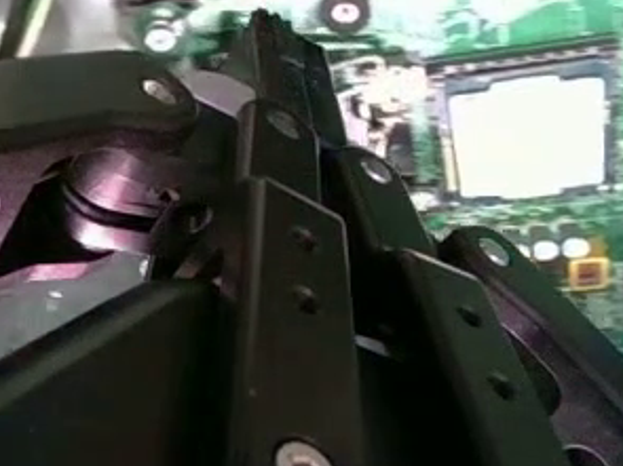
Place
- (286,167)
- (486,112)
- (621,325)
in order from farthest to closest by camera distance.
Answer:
(621,325)
(486,112)
(286,167)

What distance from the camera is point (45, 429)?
0.07m

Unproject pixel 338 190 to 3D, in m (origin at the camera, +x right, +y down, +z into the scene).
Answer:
(0.004, -0.006, 0.125)

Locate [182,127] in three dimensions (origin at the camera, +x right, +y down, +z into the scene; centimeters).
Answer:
(-1.7, -1.4, 11.1)

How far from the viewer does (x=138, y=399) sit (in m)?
0.07

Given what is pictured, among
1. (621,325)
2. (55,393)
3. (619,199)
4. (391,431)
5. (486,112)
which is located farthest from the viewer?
(621,325)

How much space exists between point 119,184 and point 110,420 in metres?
0.05

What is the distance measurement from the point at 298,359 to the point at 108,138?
0.133 ft

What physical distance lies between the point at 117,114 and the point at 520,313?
61 mm

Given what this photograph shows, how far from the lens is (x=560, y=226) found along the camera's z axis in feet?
0.74

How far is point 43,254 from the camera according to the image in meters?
0.11

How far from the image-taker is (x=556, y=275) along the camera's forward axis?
23.3 cm

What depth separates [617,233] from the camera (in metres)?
0.23

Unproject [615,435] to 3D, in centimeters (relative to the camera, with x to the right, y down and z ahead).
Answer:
(3.6, 2.4, 10.8)

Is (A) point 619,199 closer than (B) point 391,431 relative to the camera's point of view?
No

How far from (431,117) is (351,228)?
9.3cm

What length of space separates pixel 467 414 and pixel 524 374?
0.047ft

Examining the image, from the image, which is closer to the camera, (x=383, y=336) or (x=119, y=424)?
(x=119, y=424)

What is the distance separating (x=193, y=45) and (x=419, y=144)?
60mm

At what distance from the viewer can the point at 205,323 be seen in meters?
0.09

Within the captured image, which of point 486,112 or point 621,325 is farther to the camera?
point 621,325

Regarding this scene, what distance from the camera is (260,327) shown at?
0.261 feet

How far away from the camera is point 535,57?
0.19 metres
